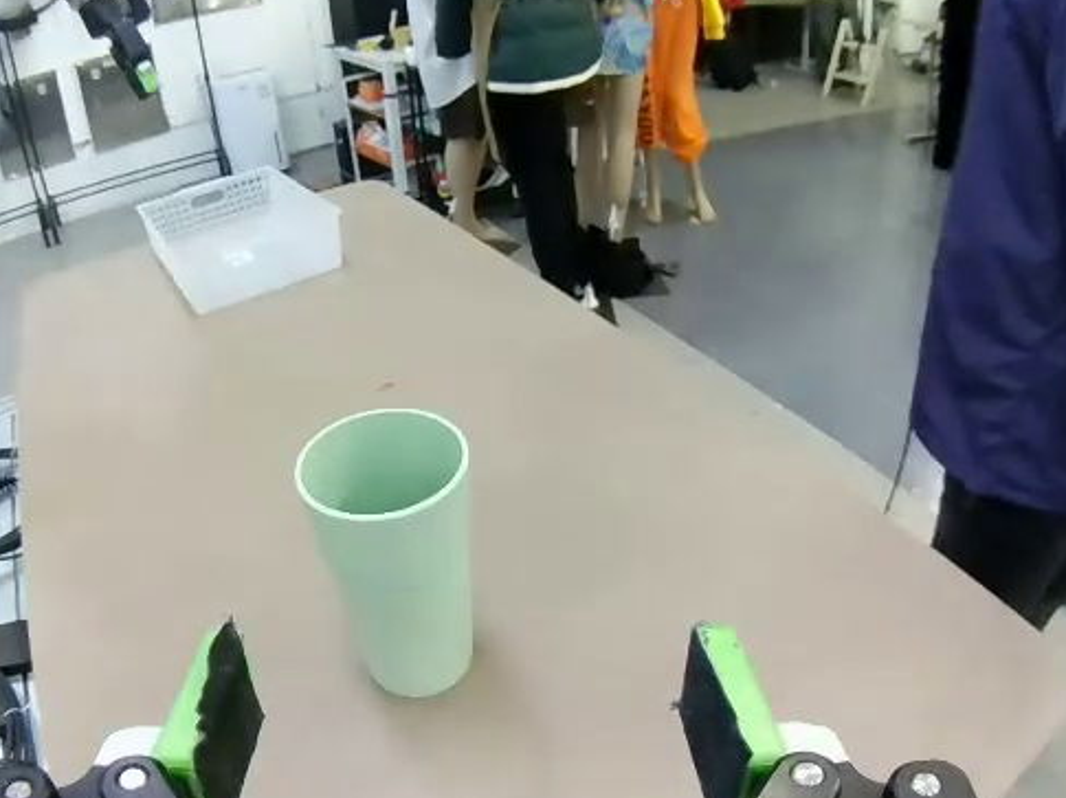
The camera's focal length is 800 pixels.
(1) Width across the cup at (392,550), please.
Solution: approximately 7.3cm
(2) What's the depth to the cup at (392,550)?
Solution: approximately 36.9cm
